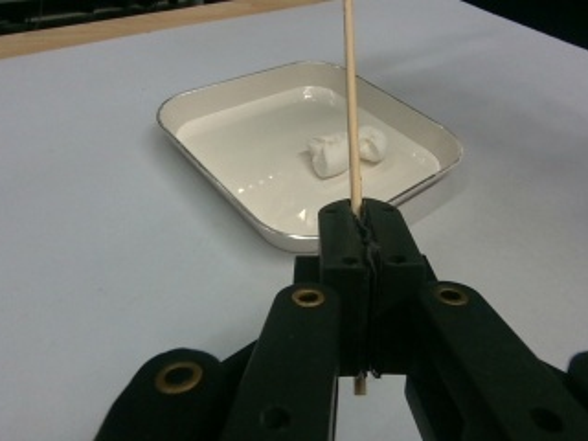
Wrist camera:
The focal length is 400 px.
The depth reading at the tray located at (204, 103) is twenty-seven centimetres.
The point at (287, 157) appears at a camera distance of twenty-five centimetres.
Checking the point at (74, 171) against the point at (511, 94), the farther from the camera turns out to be the point at (511, 94).
